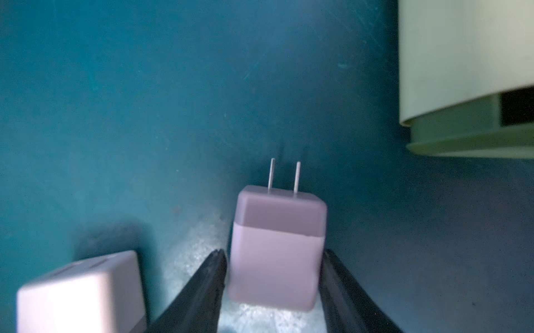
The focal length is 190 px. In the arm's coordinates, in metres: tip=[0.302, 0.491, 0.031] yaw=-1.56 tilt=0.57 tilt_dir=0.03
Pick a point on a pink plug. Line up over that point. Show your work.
Pink plug: pixel (277, 274)
Where the gripper would land: (275, 270)
Offset right in the picture ≈ 0.000 m
Offset up in the picture ≈ 0.005 m (as if seen from straight overhead; perspective puts the point's pixel below the landing spot)
Picture right, in the arm's axes = (cos(yaw), sin(yaw)) = (cos(-1.56), sin(-1.56)) = (0.011, -1.000)
Picture up, in the arm's axes = (-sin(yaw), cos(yaw)) = (1.000, 0.011)
Move = offset right × picture right + offset up × picture up = 0.000 × (0.011, -1.000) + 0.005 × (1.000, 0.011) = (0.005, 0.000) m
Goal = tip + move = (0.302, 0.491) + (0.005, 0.000) = (0.307, 0.491) m
Distance to move = √(0.005² + 0.000²) = 0.005 m
Lined up to begin with (within 0.02 m)? 0.005 < 0.02, so yes
